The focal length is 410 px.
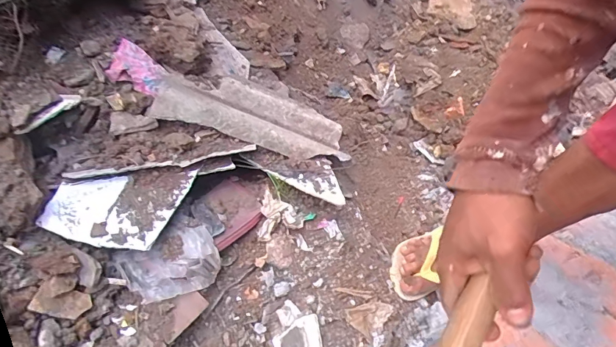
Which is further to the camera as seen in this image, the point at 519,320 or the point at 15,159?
the point at 15,159

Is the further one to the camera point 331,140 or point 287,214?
point 331,140

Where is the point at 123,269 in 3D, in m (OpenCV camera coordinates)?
(-0.251, 0.131, 0.559)

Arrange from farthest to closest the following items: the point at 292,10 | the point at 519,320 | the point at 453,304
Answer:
the point at 292,10 > the point at 453,304 > the point at 519,320

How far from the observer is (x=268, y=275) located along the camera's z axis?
2.101ft

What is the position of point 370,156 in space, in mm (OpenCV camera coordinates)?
(121, -32, 801)

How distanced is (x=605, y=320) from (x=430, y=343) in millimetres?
255

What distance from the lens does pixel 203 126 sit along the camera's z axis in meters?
0.634

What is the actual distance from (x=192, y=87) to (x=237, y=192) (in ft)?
0.592

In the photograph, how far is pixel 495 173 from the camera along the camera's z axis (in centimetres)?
27.7

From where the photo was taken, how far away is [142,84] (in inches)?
24.56

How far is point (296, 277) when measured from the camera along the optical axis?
0.648 metres

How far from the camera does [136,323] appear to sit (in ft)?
1.772

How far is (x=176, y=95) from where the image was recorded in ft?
1.976

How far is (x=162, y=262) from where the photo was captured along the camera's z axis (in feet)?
1.846

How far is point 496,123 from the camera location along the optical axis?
28.3 cm

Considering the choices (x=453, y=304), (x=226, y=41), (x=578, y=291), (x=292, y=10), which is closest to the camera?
(x=453, y=304)

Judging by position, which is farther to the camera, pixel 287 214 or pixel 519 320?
pixel 287 214

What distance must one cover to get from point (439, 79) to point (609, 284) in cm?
53.0

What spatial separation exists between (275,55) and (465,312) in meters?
0.648

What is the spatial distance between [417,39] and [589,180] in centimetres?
62.4

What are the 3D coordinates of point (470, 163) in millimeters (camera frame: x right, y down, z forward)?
(115, -7, 289)

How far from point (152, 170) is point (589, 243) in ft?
2.421
